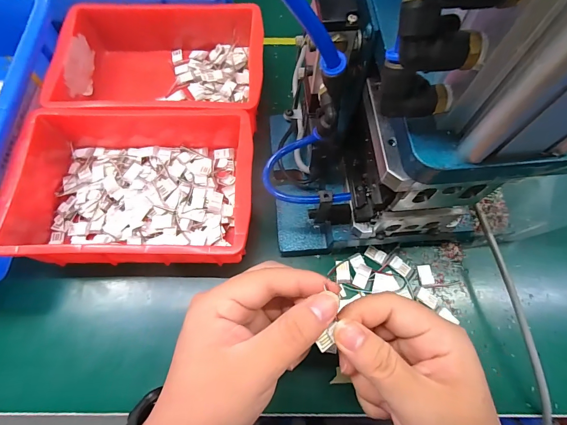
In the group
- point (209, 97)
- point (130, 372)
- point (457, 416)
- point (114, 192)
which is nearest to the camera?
point (457, 416)

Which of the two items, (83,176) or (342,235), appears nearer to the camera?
(342,235)

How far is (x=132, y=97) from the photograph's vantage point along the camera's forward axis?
1.238 ft

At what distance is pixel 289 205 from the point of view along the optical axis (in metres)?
0.308

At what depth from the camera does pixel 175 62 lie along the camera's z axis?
0.376 meters

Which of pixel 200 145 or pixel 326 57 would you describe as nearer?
pixel 326 57

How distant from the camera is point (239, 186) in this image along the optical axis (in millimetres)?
268

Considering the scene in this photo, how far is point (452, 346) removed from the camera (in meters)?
0.189

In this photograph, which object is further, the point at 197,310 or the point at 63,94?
the point at 63,94

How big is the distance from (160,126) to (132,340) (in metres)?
0.198

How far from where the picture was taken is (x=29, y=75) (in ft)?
0.967

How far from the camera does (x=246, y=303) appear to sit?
0.647 ft

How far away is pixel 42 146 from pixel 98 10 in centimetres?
15.5

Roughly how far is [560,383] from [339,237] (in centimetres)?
21.4

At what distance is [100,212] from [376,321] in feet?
0.851

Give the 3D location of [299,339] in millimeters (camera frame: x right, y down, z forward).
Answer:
(8, 67, 175)

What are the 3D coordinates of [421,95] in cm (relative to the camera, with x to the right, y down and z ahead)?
(5.6, -4.8, 13.5)

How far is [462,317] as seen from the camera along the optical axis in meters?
0.289

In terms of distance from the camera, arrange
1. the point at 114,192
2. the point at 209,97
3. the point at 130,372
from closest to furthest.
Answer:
the point at 130,372 → the point at 114,192 → the point at 209,97

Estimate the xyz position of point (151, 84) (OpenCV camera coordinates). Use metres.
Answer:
(-0.159, -0.154, 0.399)

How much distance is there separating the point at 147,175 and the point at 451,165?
0.271 meters

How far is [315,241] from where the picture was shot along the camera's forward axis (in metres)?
0.296

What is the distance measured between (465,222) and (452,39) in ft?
0.691
